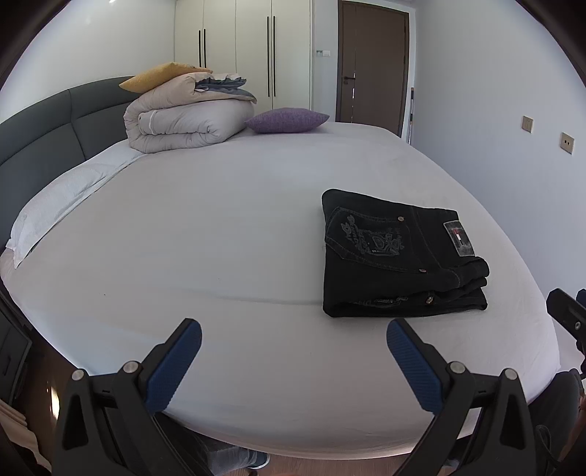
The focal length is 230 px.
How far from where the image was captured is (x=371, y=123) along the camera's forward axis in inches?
95.52

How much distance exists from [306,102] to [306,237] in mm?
2181

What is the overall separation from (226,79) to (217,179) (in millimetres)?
845

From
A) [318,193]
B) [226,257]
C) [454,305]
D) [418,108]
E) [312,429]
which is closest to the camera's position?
[312,429]

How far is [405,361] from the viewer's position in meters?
0.09

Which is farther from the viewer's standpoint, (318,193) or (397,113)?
(397,113)

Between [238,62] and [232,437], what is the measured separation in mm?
2669

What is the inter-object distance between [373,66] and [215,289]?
118.33 inches

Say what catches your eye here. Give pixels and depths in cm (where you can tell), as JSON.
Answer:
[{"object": "purple cushion", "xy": [286, 119], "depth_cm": 100.2}, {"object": "dark headboard", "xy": [44, 139]}, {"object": "white bed", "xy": [220, 220], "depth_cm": 43.8}, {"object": "rolled beige duvet", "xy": [183, 121], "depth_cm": 85.5}]

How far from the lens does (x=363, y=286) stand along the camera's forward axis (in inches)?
9.69

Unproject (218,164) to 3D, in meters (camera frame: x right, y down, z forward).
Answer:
(-0.259, -0.304, 0.707)

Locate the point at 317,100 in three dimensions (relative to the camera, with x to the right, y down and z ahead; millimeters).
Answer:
(284, -1860, 2305)

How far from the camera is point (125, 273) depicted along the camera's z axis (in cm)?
32.1

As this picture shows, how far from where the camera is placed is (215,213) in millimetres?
460

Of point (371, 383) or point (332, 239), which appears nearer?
point (371, 383)

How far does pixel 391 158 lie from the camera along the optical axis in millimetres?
735

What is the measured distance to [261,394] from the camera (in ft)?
0.62

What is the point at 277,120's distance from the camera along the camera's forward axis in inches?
39.51
